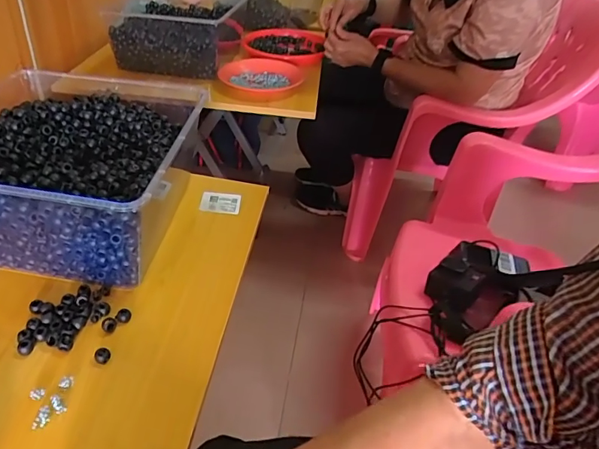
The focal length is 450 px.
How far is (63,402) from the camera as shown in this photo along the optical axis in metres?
0.40

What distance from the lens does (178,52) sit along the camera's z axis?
3.200 feet

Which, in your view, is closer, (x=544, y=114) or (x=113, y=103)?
(x=113, y=103)

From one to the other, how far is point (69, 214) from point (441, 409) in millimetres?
382

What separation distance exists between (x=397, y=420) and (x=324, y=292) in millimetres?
833

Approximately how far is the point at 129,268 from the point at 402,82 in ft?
2.84

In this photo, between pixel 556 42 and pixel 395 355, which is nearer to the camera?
pixel 395 355

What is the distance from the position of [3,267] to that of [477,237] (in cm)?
84.5

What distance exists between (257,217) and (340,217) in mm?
816

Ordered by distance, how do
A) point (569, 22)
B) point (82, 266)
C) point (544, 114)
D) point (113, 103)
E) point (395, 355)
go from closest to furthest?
point (82, 266)
point (113, 103)
point (395, 355)
point (544, 114)
point (569, 22)

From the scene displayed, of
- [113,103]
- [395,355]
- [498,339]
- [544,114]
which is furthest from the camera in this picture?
[544,114]

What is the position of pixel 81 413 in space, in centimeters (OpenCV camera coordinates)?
(-20.7, 17.9, 40.7)

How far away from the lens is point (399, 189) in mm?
1694

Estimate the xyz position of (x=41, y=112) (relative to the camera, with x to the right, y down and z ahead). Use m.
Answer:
(-0.345, -0.150, 0.552)

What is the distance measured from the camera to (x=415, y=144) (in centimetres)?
112.2

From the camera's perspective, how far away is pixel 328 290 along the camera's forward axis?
1.22 meters

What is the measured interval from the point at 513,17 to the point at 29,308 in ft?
3.16

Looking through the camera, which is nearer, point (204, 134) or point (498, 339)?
point (498, 339)

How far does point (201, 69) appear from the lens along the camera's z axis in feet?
3.29

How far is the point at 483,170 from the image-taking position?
950 millimetres

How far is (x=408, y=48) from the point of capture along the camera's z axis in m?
1.21

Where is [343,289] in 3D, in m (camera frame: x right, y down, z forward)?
(0.109, 0.172, 1.242)

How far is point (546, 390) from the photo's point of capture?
325mm
